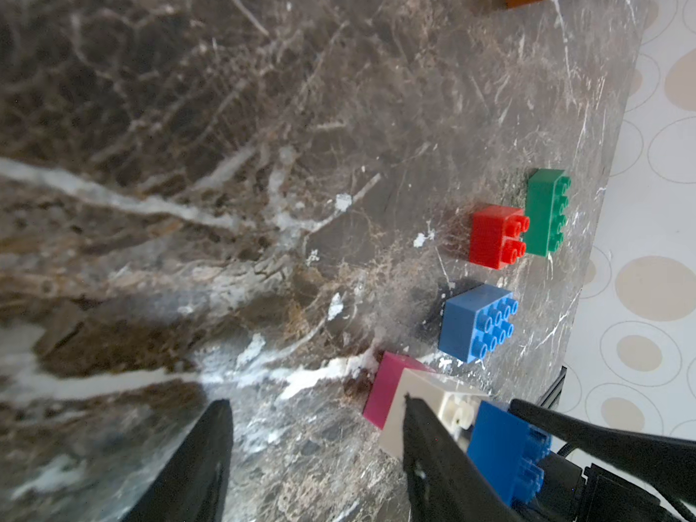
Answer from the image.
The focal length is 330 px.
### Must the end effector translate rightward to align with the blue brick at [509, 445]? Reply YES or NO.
YES

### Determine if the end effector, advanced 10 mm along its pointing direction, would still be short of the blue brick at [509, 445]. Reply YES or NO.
YES

